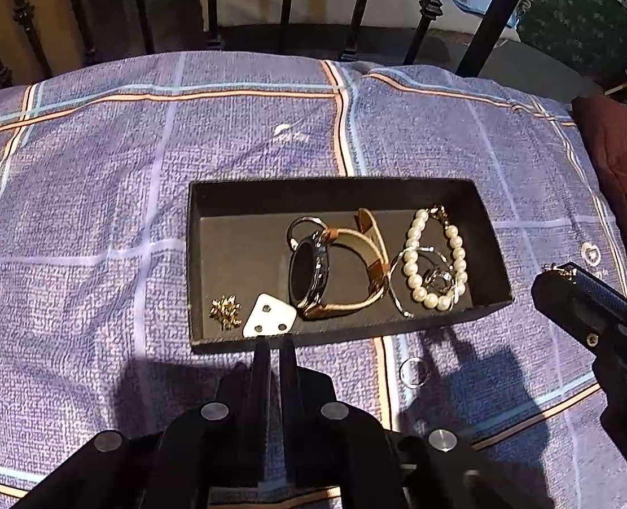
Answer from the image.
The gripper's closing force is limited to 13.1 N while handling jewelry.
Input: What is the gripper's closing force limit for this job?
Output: 13.1 N
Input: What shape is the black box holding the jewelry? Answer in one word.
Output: Rectangular
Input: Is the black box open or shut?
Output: Open, with no lid on
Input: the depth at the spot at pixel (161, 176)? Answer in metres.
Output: 0.227 m
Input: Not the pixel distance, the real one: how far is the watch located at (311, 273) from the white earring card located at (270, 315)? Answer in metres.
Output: 0.038 m
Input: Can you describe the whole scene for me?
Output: An open black box sits on a bluish-purple cloth with orange, white and light-blue stripes, holding a watch with a tan strap, a pearl-like bracelet, a small gold-colored piece and a white card with holes. A thin ring lies on the cloth in front of the box. Black gripper fingers reach in from the bottom edge, and dark metal bars stand in the background.
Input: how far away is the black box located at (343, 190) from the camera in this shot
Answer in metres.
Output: 0.223 m
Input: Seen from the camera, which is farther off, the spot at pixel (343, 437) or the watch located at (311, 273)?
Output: the watch located at (311, 273)
